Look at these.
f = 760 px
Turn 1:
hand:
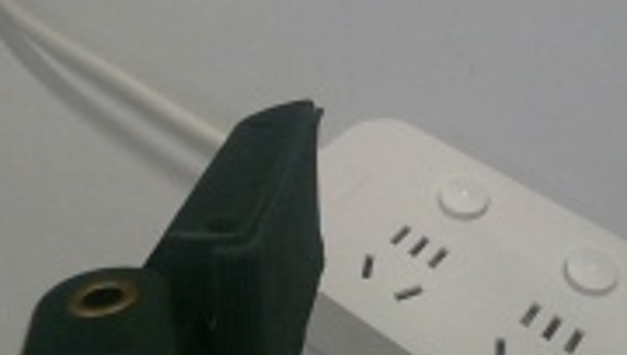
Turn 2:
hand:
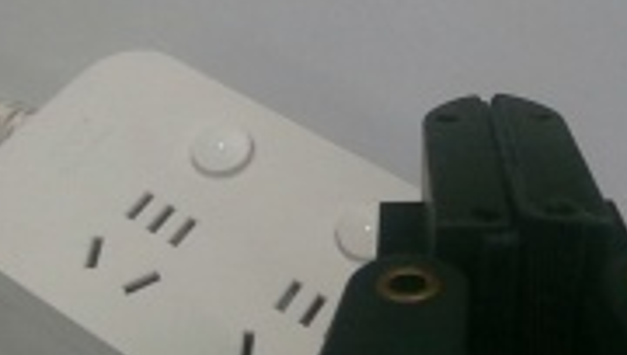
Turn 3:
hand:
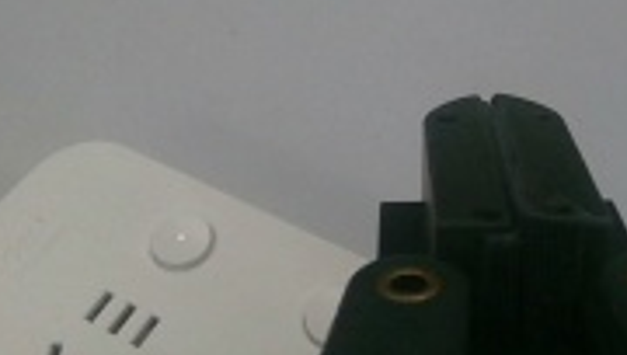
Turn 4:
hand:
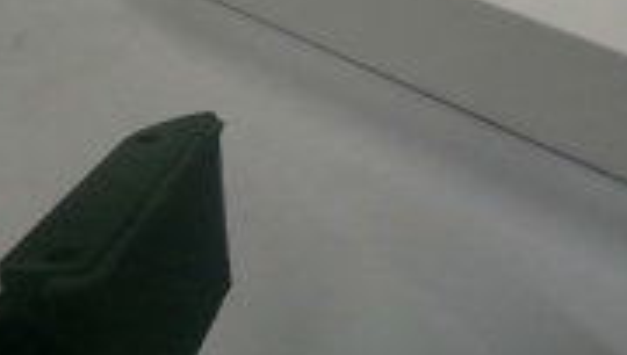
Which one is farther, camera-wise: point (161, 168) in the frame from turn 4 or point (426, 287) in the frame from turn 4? Point (426, 287) in the frame from turn 4.
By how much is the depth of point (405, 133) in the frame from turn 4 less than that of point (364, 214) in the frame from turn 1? 71 mm.
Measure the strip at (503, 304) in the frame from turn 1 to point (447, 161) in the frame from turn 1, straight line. 52 mm.
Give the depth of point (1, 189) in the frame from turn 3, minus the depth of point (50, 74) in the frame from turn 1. -74 mm.
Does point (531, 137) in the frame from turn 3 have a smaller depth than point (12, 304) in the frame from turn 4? No.
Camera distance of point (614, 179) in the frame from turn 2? 217 mm.
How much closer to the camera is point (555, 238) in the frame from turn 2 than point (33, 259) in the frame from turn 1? 174 mm.
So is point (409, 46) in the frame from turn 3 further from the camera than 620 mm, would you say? No.
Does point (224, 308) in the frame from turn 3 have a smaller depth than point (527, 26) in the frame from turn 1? Yes.
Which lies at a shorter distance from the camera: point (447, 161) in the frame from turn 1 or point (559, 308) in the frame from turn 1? Point (559, 308) in the frame from turn 1.
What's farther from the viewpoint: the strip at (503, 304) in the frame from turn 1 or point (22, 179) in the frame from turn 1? Point (22, 179) in the frame from turn 1.
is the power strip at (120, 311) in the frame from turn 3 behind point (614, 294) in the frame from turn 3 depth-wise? Yes.
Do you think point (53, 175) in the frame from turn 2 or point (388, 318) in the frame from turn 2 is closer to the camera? Point (388, 318) in the frame from turn 2.
